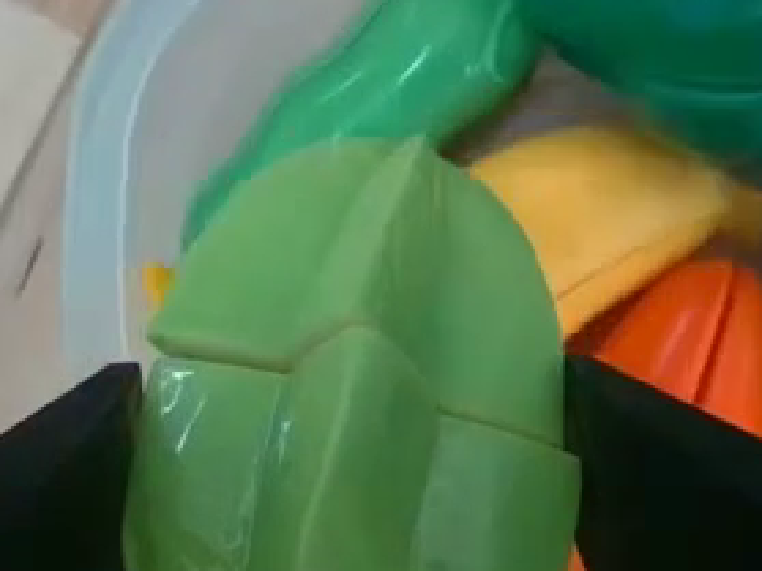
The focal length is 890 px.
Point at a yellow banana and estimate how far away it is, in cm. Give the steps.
Location: (618, 203)
Edge pixels: (593, 127), (662, 272)
Apparent size = sqrt((662 - 593)^2 + (272 - 127)^2) = 161 px
Real size: about 2.4 cm
Distance = focal length * real size / apparent size = 890 * 2.4 / 161 = 13.3 cm
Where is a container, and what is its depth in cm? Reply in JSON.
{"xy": [241, 1], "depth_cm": 14.7}
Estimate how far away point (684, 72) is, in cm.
11.7
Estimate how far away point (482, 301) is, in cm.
10.4
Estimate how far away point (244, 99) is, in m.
0.157
